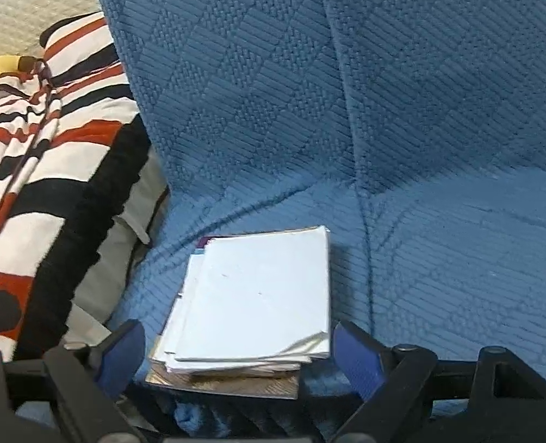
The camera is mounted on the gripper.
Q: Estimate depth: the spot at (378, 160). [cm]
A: About 61.3 cm.
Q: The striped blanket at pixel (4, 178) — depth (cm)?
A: About 65.0 cm.
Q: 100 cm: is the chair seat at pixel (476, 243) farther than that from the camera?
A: No.
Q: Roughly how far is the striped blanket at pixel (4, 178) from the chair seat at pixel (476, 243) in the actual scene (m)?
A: About 0.817 m.
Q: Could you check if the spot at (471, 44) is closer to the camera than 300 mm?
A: No.
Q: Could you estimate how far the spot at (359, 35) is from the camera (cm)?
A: About 50.1 cm.
